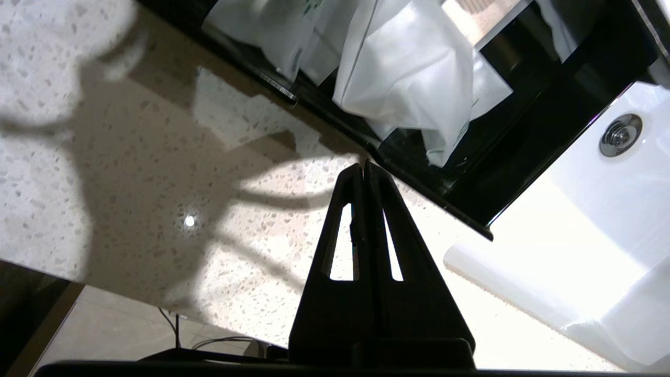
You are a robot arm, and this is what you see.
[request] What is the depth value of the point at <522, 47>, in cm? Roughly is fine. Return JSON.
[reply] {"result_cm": 17}
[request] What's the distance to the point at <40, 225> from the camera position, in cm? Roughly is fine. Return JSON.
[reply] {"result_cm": 19}
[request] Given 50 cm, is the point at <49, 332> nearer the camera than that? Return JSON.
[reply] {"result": false}
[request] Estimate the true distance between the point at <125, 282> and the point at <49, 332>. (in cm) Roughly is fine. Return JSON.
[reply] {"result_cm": 127}
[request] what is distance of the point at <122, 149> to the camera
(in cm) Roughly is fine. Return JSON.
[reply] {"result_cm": 18}
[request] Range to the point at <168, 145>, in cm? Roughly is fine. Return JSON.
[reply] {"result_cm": 18}
